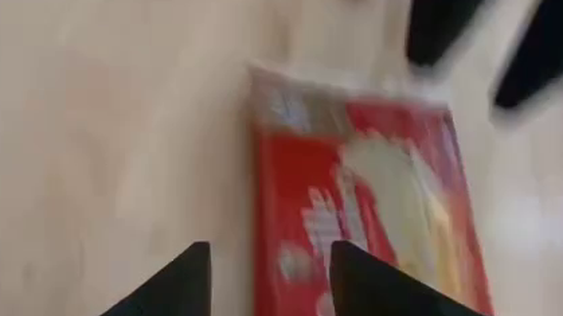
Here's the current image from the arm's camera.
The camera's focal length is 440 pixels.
<question>Say how far the tool tip is from the popcorn bag located at x=362, y=175. In inches, please.</question>
<answer>Roughly 2.9 inches.</answer>
